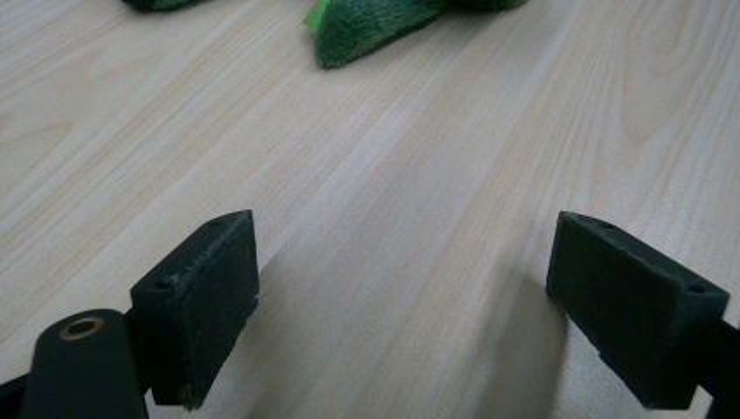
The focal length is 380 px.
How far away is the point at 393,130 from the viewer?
0.129m

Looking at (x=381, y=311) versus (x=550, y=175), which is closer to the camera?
(x=381, y=311)

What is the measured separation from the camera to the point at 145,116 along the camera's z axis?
0.132 m

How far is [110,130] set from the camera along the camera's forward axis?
0.422 ft

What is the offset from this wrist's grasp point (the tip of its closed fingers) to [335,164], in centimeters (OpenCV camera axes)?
(-2.1, -2.2, 0.9)

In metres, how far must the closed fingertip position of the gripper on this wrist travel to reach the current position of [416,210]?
0.009

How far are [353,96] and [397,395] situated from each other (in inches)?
3.83

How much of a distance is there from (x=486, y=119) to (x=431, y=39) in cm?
4.5

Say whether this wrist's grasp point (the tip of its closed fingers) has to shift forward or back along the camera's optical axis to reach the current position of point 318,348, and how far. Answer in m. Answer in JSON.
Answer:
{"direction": "back", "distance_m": 0.018}

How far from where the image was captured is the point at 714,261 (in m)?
0.107

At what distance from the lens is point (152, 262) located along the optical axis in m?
0.106

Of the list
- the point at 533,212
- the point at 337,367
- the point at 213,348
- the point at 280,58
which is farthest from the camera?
the point at 280,58

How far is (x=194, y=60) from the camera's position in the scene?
0.145m

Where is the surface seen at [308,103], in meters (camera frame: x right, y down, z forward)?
(-0.022, -0.038, 0.135)

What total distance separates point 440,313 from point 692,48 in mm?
151

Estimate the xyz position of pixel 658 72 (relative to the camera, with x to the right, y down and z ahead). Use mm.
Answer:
(110, -52, 143)

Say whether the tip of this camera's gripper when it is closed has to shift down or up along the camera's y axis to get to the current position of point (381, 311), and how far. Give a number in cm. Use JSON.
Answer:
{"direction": "down", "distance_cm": 2.0}

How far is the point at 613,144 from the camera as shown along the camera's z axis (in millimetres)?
127

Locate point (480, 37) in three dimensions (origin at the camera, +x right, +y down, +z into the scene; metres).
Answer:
(0.045, -0.069, 0.152)

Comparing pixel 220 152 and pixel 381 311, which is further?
pixel 220 152

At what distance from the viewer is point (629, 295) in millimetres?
67

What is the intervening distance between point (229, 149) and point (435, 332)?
0.086 metres

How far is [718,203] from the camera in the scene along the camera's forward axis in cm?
11.6

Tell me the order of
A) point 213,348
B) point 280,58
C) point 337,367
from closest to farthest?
point 213,348
point 337,367
point 280,58

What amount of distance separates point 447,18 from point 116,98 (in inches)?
5.20

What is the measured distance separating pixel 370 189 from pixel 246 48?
0.267 ft
